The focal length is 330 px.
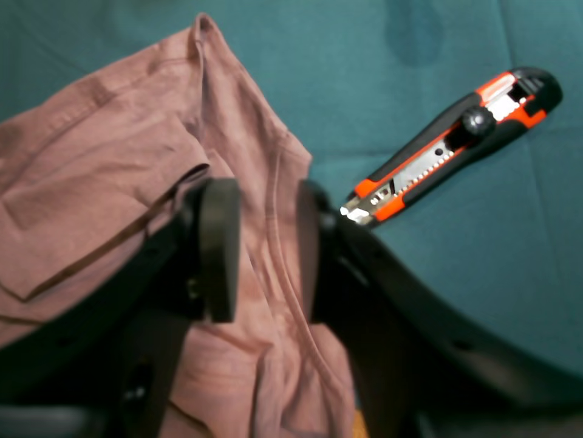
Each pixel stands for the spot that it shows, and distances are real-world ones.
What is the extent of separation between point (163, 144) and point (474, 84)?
225mm

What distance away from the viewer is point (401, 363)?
0.212 feet

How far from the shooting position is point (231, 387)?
211 mm

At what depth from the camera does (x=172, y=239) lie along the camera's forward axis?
0.08 meters

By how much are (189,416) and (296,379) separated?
0.237 feet

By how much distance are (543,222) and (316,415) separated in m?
0.20

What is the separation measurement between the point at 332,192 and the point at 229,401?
15.2 centimetres

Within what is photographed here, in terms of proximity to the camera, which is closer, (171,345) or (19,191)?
(171,345)

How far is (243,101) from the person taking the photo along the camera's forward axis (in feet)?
0.79

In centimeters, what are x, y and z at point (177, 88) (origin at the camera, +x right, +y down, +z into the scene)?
(-8.6, -9.7, 24.3)

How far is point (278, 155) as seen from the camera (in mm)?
228

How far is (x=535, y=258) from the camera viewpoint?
0.23 metres

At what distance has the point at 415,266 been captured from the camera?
229 millimetres

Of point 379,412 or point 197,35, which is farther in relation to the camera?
point 197,35

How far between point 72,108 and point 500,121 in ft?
0.99

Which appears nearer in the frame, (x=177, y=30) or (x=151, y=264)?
(x=151, y=264)

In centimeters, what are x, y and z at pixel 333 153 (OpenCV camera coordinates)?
(2.9, -4.6, 23.8)

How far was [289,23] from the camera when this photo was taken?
0.822 feet

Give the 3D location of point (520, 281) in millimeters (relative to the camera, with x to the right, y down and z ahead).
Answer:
(150, 41, 230)

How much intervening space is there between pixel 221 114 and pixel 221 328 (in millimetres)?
151

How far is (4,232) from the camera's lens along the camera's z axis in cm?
22.8
